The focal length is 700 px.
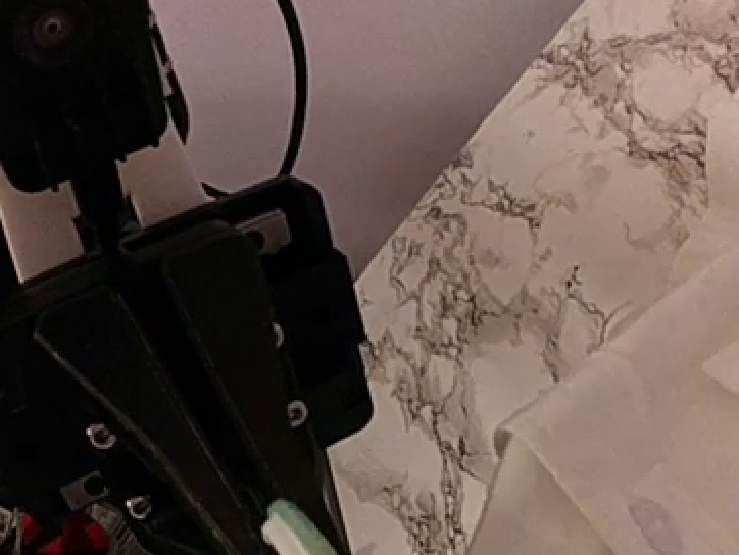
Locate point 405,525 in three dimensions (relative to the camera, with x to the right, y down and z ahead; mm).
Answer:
(21, 145, 396)

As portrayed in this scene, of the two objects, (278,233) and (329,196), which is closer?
(278,233)

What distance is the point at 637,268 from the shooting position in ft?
1.166

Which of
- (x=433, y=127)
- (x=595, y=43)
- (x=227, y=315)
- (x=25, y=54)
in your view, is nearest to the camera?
(x=25, y=54)

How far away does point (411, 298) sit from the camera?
1.785 feet

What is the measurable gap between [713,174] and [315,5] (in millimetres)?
417

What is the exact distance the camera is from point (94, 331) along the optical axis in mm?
132

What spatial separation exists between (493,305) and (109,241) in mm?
324

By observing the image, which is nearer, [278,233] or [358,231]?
[278,233]

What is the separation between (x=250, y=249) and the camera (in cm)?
15.0

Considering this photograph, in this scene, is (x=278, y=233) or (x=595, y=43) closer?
(x=278, y=233)

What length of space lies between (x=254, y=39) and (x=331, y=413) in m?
0.510

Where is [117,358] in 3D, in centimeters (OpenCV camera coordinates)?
(-4.8, 1.5, 12.8)

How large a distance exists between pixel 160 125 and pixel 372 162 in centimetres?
55.6

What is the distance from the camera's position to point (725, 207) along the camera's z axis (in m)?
0.311

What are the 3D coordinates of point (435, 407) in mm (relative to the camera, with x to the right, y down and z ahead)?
(42, 82, 439)

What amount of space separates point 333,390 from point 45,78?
107 mm

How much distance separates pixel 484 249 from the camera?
493 millimetres

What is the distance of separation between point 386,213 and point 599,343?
384 millimetres

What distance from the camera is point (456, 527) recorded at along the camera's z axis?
14.20 inches

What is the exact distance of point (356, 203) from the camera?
697 millimetres

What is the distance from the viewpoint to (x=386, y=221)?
71.0cm

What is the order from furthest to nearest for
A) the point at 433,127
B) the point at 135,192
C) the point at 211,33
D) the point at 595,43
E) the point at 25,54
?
the point at 433,127
the point at 211,33
the point at 595,43
the point at 135,192
the point at 25,54
